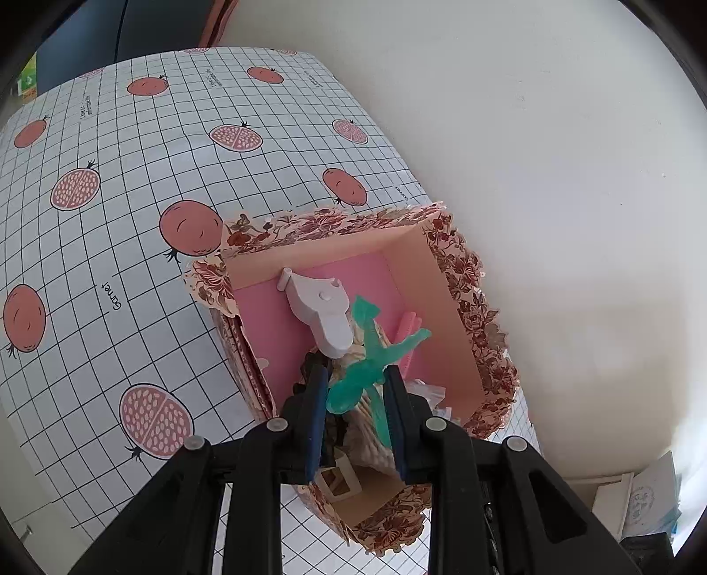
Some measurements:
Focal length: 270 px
For my depth test, please say which of the spot at pixel (422, 285) and the spot at pixel (222, 287) is the farther object.
A. the spot at pixel (422, 285)
B. the spot at pixel (222, 287)
A
So how far away from us is the spot at pixel (445, 282) in this picture?
A. 19.1cm
B. 29.3cm
B
What's the straight distance from the spot at pixel (187, 358) over to the spot at pixel (319, 377)?
A. 33.8cm
B. 15.6cm
B
Depth of the spot at pixel (128, 226) from the viewer?
A. 9.0cm
B. 18.8cm
B
please estimate depth for the spot at pixel (319, 377)
A. 10.8cm
B. 7.0cm
A
Give me the depth of the spot at pixel (471, 331).
A. 28.4cm
B. 13.7cm
A
Camera distance of the spot at pixel (187, 358)?
A. 19.7cm
B. 34.8cm
A
How far is the spot at pixel (445, 282) located from the spot at pixel (128, 226)?
A. 34.2cm
B. 65.6cm
A
